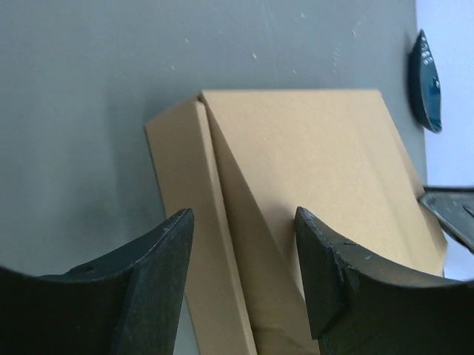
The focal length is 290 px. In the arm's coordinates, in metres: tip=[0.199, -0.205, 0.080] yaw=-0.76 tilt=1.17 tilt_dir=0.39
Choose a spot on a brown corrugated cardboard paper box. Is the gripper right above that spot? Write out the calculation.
Brown corrugated cardboard paper box: pixel (242, 157)
Spot straight below the gripper: (242, 215)
Gap right in the picture ≈ -0.006 m
Gap up in the picture ≈ 0.028 m
Picture right, in the arm's axes = (cos(yaw), sin(yaw)) = (cos(-0.76), sin(-0.76)) = (0.725, -0.689)
Picture up, in the arm's axes = (-sin(yaw), cos(yaw)) = (0.689, 0.725)
Move = gap right * picture right + gap up * picture up = -0.006 * (0.725, -0.689) + 0.028 * (0.689, 0.725) = (0.015, 0.024) m
Target = tip + move = (0.199, -0.205) + (0.015, 0.024) = (0.214, -0.181) m
Distance to move = sqrt(0.015^2 + 0.024^2) = 0.028 m
Lined up (within 0.02 m)? 0.028 >= 0.02, so no
